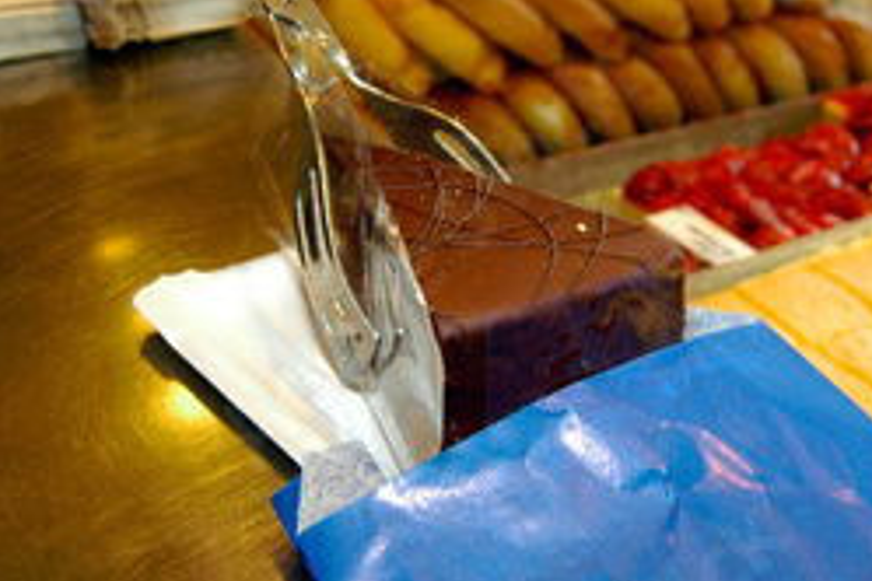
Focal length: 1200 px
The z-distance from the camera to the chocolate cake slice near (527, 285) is 0.325 meters.
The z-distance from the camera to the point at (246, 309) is 0.403 meters.
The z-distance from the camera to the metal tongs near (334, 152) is 0.361 meters.
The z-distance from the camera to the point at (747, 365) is 0.321 meters.
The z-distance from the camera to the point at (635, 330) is 0.334 meters.
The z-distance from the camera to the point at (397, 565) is 0.284 meters.
